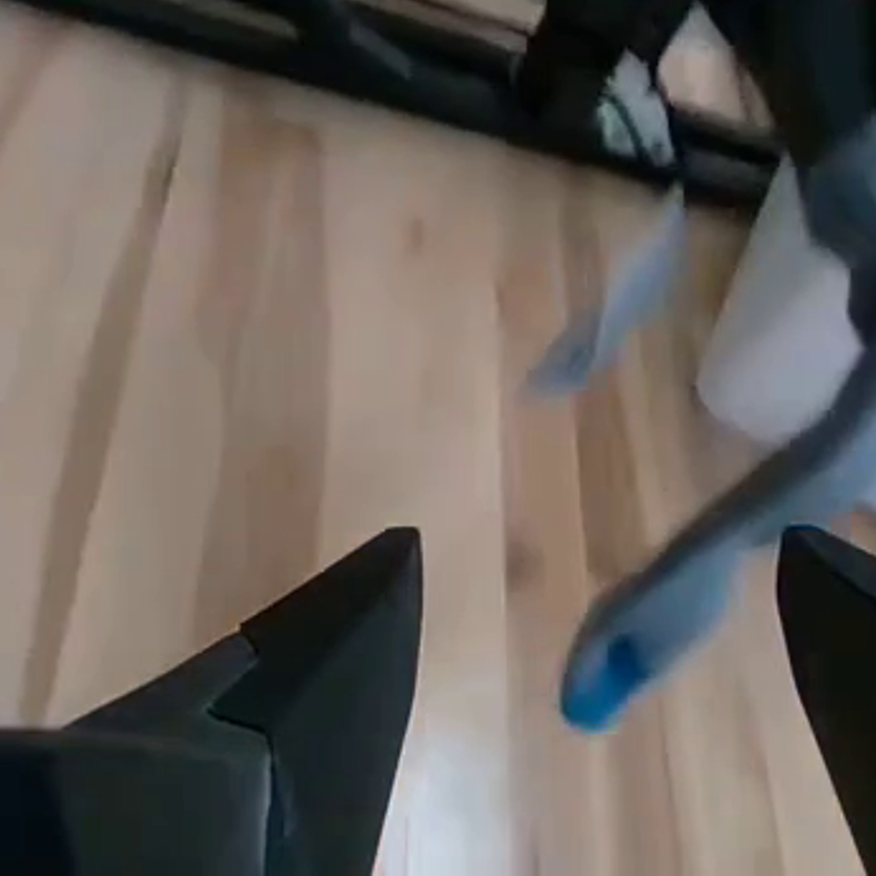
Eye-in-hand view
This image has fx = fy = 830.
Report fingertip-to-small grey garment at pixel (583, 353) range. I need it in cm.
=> 36.8 cm
